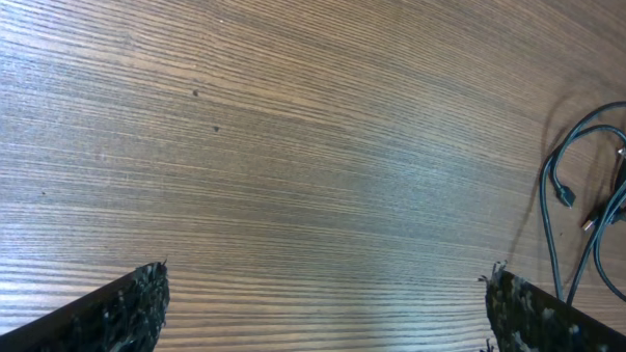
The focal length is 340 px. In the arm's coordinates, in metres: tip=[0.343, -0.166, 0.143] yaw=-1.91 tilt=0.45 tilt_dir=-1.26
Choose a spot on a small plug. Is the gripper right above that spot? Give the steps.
Small plug: at (566, 196)
Spot straight below the gripper: (252, 174)
Gap right in the image: about 0.329 m
Gap up in the image: about -0.046 m
Image right, in the arm's axes = (cos(yaw), sin(yaw)) = (cos(-1.91), sin(-1.91)) = (-0.333, -0.943)
Image up, in the arm's axes = (-sin(yaw), cos(yaw)) = (0.943, -0.333)
Move = gap right * image right + gap up * image up = 0.329 * (-0.333, -0.943) + (-0.046) * (0.943, -0.333) = (-0.153, -0.295) m
Target = tip + move = (0.343, -0.166) + (-0.153, -0.295) = (0.190, -0.461) m
Length of the move = sqrt((-0.153)^2 + (-0.295)^2) = 0.332 m
Lined up (within 0.02 m)? 0.332 >= 0.02, so no
